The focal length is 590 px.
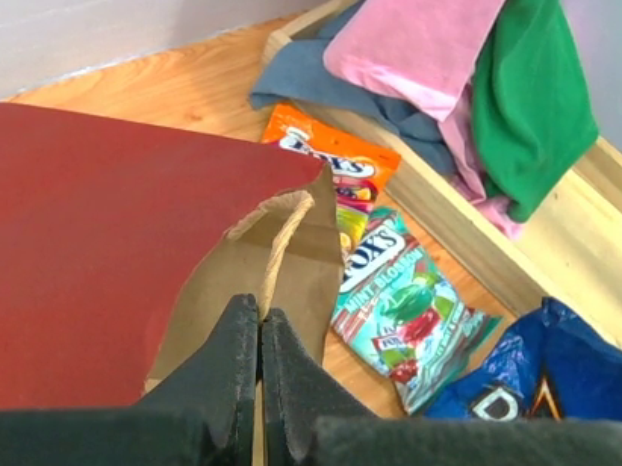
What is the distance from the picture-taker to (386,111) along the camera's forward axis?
608mm

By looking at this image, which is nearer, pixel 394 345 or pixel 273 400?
pixel 273 400

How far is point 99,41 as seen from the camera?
549 millimetres

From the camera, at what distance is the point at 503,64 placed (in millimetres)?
501

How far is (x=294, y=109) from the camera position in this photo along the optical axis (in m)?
0.605

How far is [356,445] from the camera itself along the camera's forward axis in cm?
3.4

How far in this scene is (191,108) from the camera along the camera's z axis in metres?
0.593

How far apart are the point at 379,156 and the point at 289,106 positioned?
4.17 inches

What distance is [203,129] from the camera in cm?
58.5

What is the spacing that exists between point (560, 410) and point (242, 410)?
457mm

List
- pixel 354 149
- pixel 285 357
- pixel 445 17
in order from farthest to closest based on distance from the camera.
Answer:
pixel 354 149
pixel 445 17
pixel 285 357

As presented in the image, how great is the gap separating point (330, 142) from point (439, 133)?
0.109 m

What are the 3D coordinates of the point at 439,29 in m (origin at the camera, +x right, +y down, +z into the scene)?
(0.089, -0.141, 0.420)

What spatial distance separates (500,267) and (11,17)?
487 millimetres

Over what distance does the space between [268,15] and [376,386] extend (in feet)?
1.422

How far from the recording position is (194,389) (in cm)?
8.7

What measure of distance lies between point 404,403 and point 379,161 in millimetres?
229

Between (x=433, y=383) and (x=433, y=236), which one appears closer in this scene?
(x=433, y=383)

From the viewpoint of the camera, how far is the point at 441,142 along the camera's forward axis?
0.618m

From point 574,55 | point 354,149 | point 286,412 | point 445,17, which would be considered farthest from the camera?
point 574,55

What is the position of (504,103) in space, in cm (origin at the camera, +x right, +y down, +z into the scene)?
(16.8, -11.3, 53.2)

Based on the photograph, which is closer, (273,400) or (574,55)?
(273,400)

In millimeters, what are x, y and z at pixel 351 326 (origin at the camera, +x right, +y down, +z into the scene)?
(35, 81, 521)
